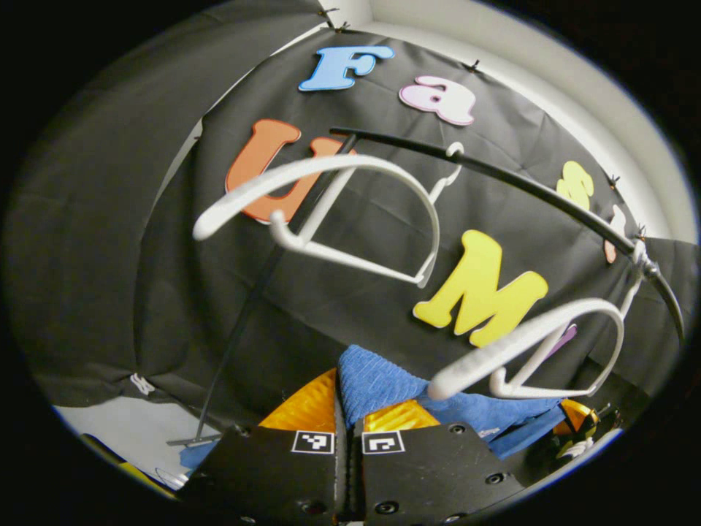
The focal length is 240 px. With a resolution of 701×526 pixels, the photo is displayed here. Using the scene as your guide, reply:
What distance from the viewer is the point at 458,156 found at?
19.7 cm

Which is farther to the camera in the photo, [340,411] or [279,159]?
[279,159]

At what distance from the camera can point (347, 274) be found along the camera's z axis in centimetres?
50.5

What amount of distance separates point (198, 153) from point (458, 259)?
74.7 cm

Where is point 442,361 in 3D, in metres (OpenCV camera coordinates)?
(0.236, 0.284, 0.514)

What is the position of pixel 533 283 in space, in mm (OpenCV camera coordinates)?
(482, 58, 474)

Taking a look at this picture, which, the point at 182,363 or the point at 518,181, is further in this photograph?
the point at 182,363

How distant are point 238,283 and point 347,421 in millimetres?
542

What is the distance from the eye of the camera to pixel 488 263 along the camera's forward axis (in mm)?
482

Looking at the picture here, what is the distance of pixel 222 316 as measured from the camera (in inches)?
22.05

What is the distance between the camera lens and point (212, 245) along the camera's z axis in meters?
0.523

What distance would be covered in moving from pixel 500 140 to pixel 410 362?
0.730 m

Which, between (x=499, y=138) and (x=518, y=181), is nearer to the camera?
(x=518, y=181)

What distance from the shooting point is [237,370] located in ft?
1.827

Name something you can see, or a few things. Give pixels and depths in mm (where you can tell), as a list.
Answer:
- blue knitted garment [388, 387]: 99 mm
- rack [240, 324]
- white floor [125, 431]
- black rail [504, 179]: 175 mm

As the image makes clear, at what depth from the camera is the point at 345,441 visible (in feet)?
0.210

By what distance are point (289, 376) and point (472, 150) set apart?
839 millimetres

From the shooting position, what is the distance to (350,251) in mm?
513
